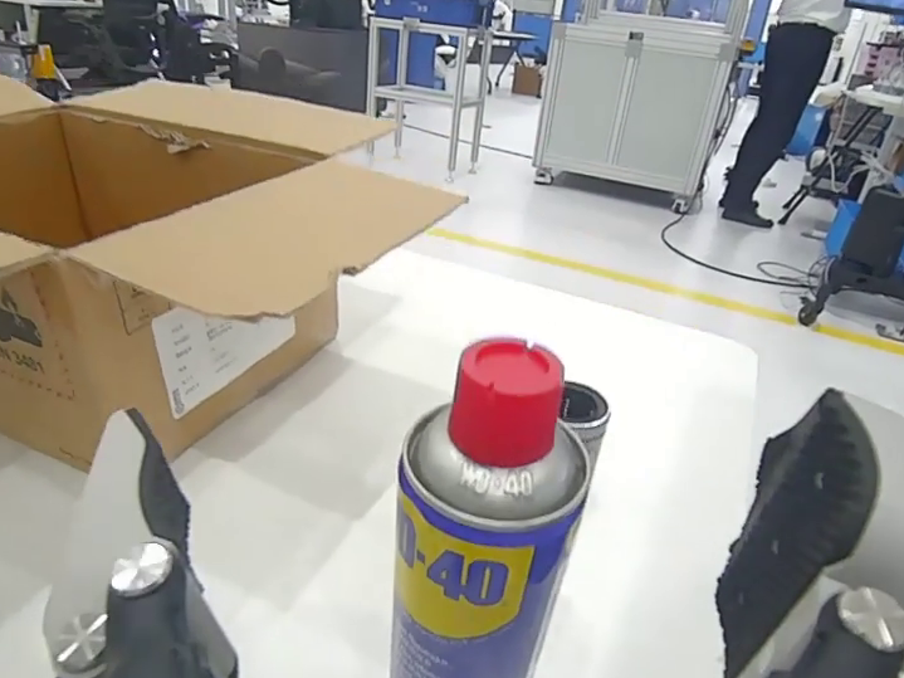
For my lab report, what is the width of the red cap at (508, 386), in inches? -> around 1.2 inches
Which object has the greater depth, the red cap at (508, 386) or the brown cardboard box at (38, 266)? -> the brown cardboard box
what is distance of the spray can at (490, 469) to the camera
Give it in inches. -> around 7.2 inches
